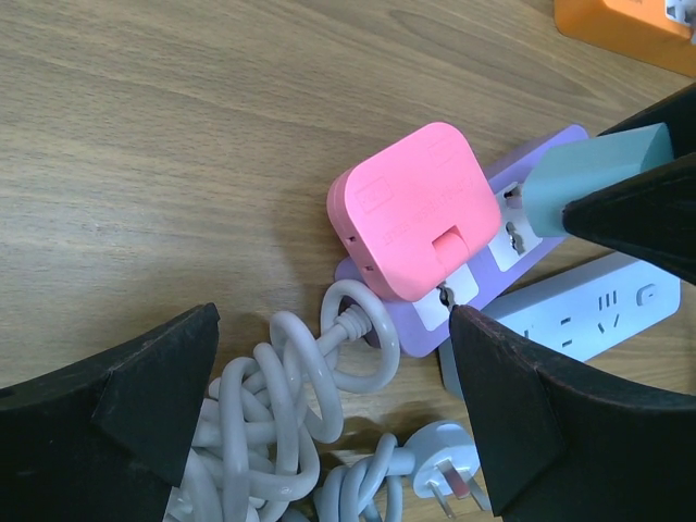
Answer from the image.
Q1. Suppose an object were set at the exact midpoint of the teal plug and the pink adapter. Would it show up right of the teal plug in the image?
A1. no

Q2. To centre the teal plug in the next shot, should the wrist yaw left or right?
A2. right

